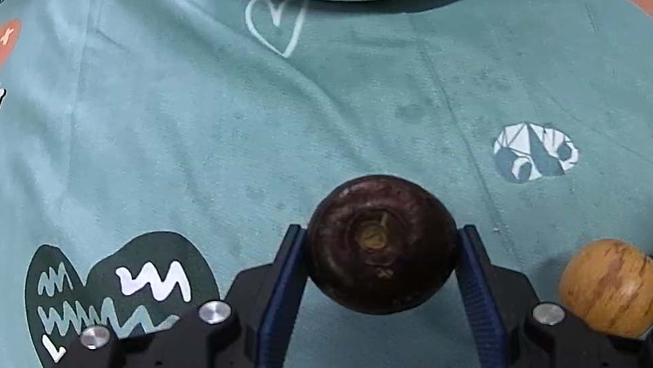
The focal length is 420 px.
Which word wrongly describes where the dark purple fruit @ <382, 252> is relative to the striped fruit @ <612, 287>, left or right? Right
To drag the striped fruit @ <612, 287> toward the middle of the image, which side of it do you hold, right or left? Left
